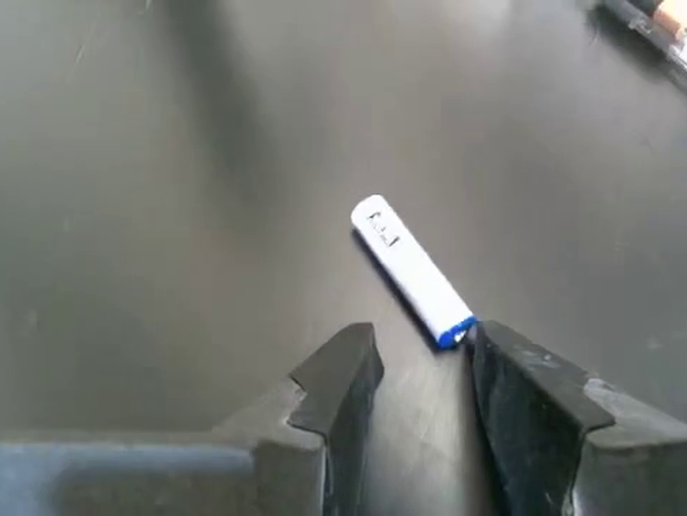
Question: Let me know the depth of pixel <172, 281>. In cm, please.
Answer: 11.6 centimeters from the camera.

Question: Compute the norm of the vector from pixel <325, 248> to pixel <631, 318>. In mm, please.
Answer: Roughly 79 millimeters.

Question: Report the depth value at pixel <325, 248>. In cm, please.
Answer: The depth is 12.1 centimeters.

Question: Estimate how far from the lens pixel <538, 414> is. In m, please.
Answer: Its depth is about 0.073 meters.

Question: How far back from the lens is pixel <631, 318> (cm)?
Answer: Approximately 11.0 centimeters.

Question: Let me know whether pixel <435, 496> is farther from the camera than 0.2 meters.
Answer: no

